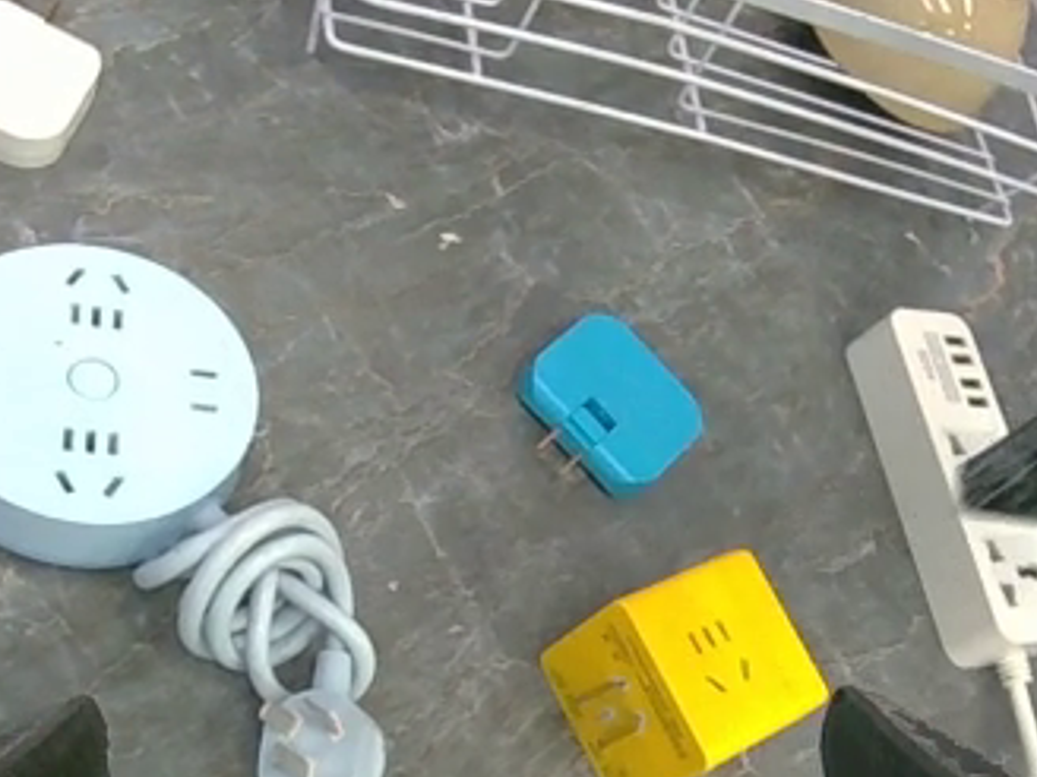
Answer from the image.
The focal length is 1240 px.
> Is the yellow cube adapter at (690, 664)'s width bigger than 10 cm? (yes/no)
No.
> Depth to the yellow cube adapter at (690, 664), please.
38.7 cm.
